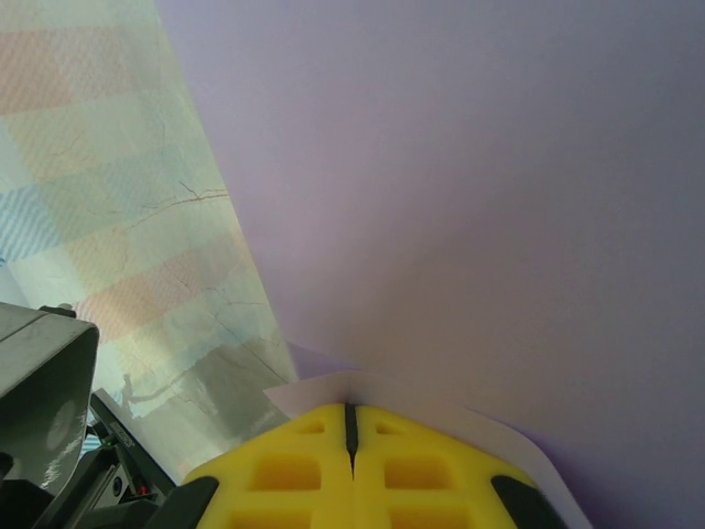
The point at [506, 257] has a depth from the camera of 2.1 inches.
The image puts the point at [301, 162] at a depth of 2.8 inches.
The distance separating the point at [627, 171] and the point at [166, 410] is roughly 9.6 inches.
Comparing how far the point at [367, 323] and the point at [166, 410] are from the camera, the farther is the point at [166, 410].
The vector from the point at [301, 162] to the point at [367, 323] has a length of 1.2 inches.
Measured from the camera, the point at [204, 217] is 4.1 inches away.
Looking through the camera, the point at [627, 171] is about 1.6 inches away.
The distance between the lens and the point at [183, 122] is 3.6 inches.
